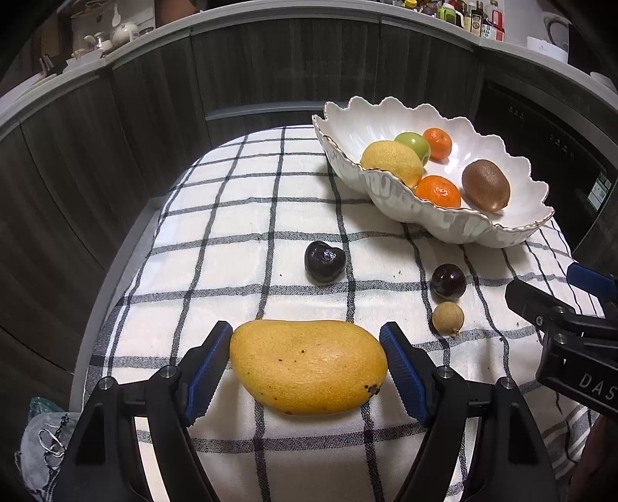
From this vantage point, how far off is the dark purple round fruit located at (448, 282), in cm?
Close to 14.6cm.
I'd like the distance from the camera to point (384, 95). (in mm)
Its depth is about 629mm.
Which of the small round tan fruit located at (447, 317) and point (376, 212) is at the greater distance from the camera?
That would be point (376, 212).
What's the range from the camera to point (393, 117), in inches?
The depth is 11.5in.
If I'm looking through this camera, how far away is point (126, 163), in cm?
Maybe 71.5cm.
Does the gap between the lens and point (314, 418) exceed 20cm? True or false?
False.
